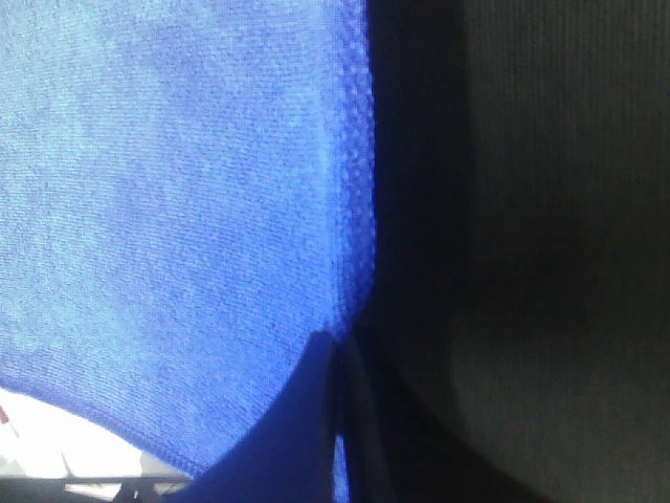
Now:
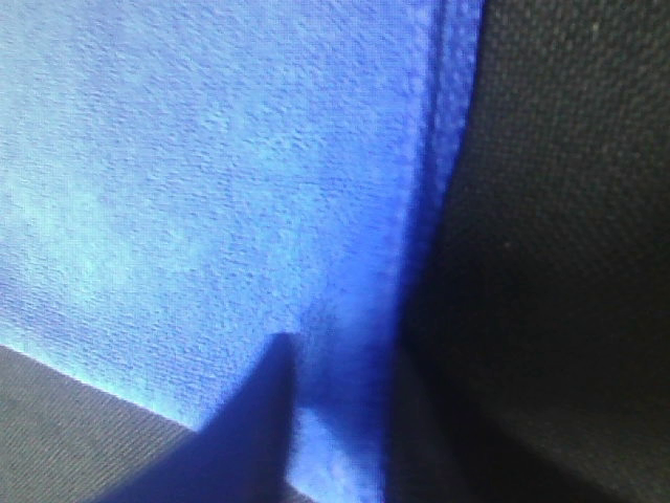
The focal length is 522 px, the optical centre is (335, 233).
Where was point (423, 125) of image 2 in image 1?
moved
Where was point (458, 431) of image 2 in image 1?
on the gripper
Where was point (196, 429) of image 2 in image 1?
on the gripper
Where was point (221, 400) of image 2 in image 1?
on the gripper
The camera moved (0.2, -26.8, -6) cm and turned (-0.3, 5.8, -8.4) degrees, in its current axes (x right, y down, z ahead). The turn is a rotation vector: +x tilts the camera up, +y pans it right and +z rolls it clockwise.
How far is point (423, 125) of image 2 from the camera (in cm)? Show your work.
Same point in image 1: it moved, so can't triangulate
Depth ≈ 10.0 cm
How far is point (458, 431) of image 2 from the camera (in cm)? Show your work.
Same point in image 1: it moves with the camera, so can't triangulate
Depth ≈ 7.7 cm
